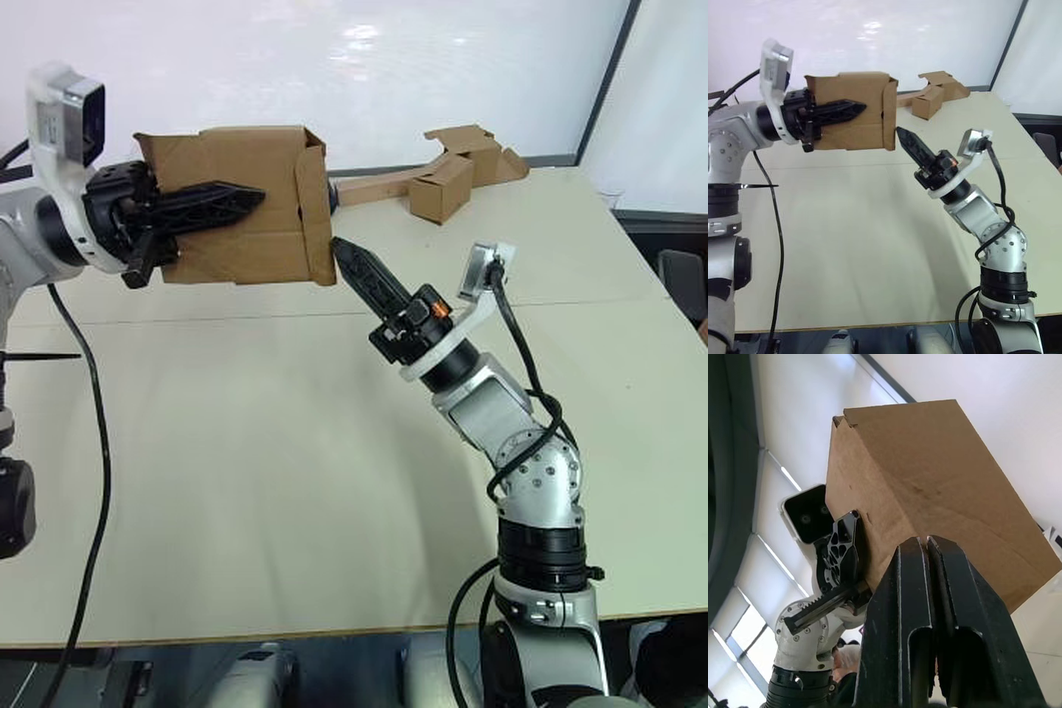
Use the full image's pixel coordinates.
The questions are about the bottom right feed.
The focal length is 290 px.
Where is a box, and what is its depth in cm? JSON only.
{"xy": [921, 480], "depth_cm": 12.3}
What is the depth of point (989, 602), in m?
0.065
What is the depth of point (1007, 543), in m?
0.125
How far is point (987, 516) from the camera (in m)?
0.127
